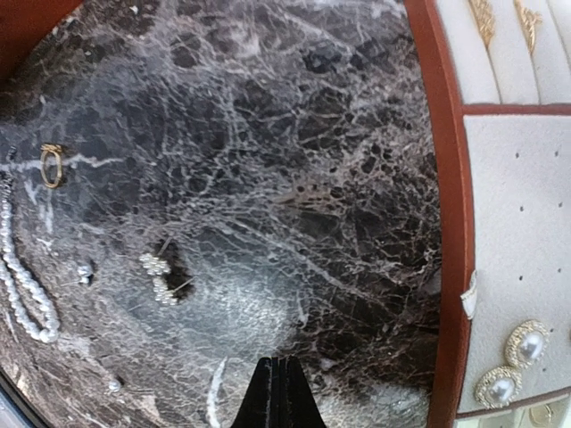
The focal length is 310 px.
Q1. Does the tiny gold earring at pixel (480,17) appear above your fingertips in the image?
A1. Yes.

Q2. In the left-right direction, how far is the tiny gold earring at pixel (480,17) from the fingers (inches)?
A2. Right by 2.3 in.

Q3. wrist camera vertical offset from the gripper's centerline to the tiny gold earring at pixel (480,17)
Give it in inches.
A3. Up by 4.4 in.

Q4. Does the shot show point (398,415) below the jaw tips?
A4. Yes.

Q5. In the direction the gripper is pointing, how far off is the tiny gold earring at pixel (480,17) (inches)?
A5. Around 0.8 in.

